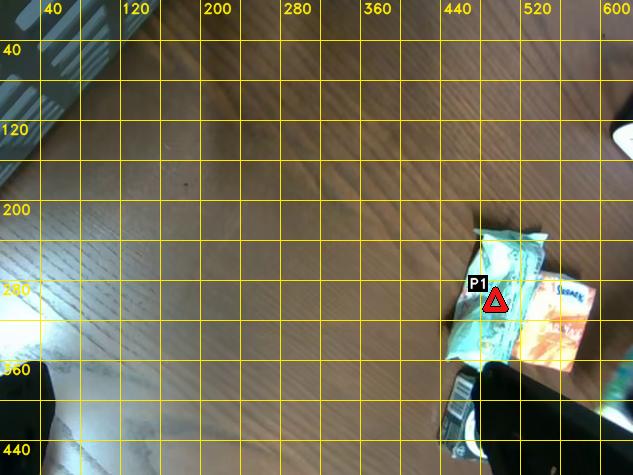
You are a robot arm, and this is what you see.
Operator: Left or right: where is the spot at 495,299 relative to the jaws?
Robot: My answer: right.
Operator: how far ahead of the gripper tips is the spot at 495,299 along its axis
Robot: About 8.1 inches along the axis.
